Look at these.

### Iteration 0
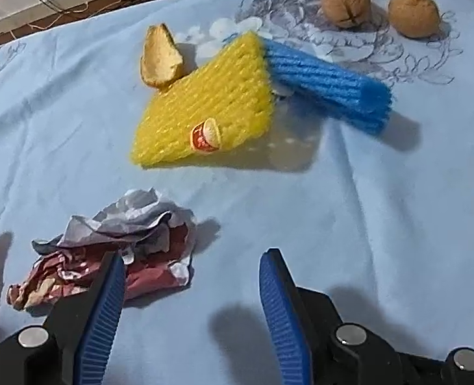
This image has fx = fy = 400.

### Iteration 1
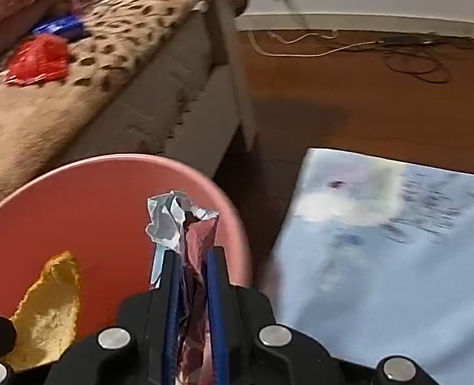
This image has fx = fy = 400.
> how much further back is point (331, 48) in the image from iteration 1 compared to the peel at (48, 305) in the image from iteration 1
Point (331, 48) in the image from iteration 1 is farther by 129.2 cm.
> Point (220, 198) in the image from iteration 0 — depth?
Roughly 19.0 cm from the viewpoint.
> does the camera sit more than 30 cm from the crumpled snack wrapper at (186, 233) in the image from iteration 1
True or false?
false
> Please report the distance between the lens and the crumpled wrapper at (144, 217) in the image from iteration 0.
Roughly 16.0 cm.
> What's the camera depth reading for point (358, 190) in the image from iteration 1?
About 27.9 cm from the camera.
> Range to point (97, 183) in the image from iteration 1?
31.6 cm, roughly.
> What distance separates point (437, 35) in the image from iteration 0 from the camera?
23.9 cm, roughly.
